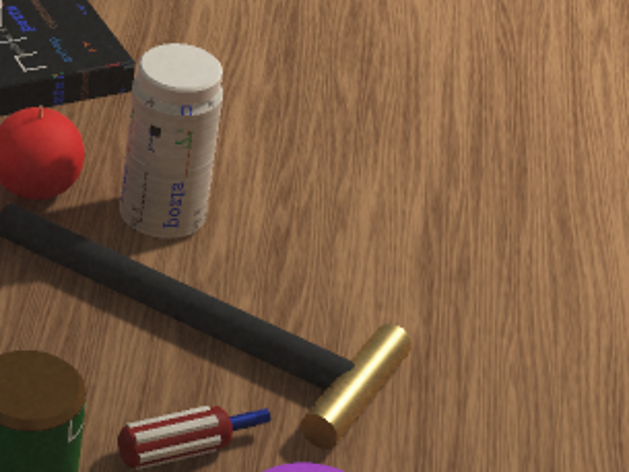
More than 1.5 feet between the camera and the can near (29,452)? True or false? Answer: True.
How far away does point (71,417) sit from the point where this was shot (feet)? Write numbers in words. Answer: Four feet.
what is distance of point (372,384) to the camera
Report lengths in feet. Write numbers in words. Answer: Four feet.
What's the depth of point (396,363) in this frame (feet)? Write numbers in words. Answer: Four feet.
